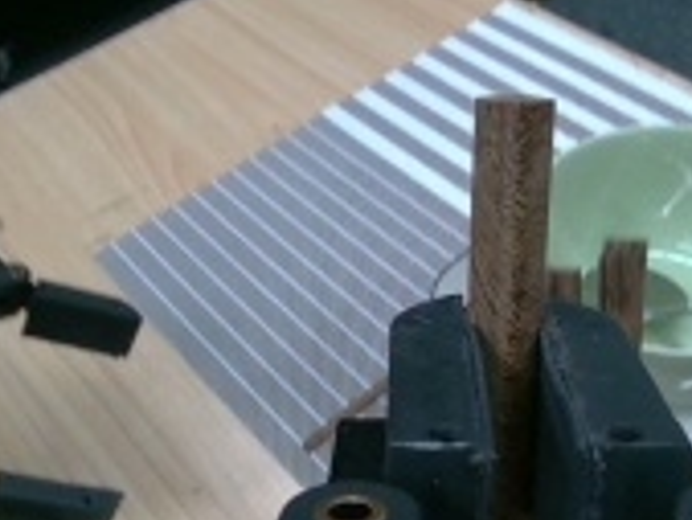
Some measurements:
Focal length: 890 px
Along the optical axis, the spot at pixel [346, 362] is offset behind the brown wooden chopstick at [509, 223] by 30 cm.
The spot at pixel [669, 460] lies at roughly 7 cm from the camera.
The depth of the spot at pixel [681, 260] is 38 cm.
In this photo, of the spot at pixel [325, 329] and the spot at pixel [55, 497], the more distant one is the spot at pixel [325, 329].
